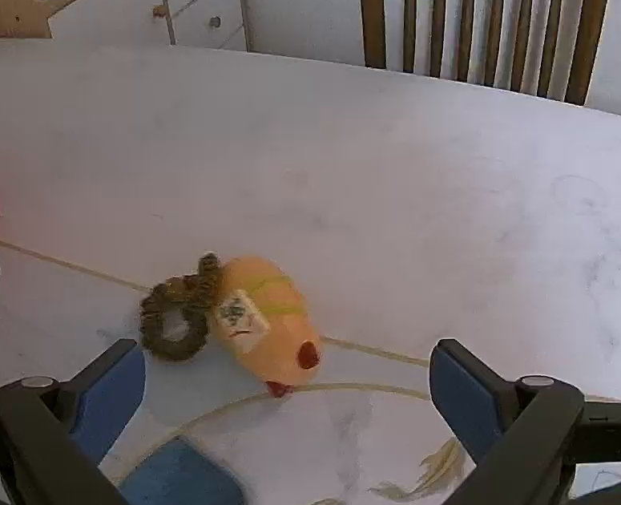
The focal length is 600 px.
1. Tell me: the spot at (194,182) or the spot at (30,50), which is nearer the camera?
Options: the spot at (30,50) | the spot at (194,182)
the spot at (194,182)
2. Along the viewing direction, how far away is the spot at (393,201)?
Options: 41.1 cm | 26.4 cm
41.1 cm
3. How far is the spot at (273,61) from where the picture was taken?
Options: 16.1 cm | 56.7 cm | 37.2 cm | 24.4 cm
56.7 cm
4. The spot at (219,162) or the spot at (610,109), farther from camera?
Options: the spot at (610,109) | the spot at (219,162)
the spot at (610,109)
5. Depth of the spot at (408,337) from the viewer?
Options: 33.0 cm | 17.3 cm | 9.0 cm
33.0 cm
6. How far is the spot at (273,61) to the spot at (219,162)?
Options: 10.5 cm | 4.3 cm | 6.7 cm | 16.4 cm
16.4 cm
